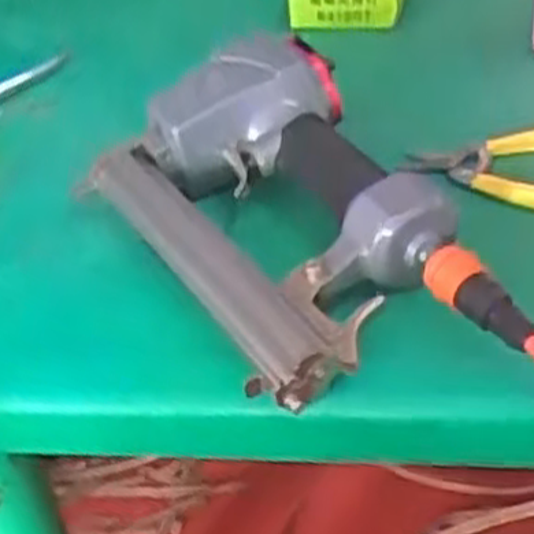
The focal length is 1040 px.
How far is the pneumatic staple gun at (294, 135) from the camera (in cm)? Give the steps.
Edge pixels: (277, 35), (514, 347)
Real size ≈ 19.7 cm
Apparent size = √((514 - 277)² + (347 - 35)²) = 392 px
Depth = focal length · real size / apparent size = 1040 · 19.7 / 392 = 52.3 cm
